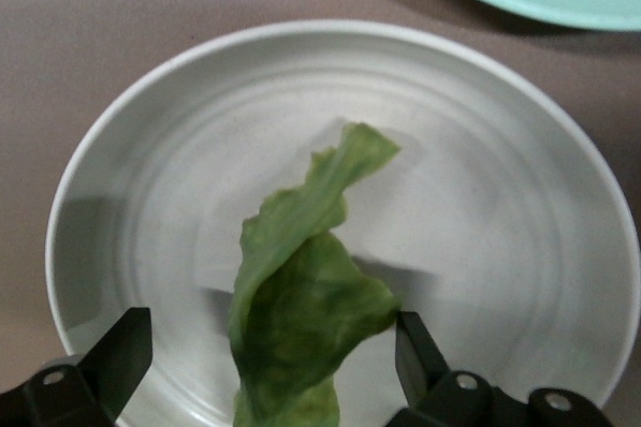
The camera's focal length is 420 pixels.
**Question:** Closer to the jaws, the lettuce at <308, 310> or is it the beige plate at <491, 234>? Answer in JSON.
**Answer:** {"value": "lettuce"}

